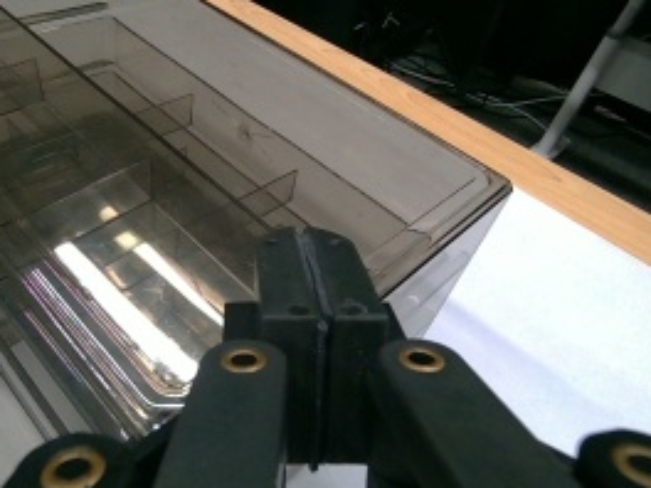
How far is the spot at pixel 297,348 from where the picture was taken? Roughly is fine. about 79 millimeters
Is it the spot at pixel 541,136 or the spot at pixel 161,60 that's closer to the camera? the spot at pixel 161,60
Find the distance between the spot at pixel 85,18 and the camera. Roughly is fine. about 261 millimeters
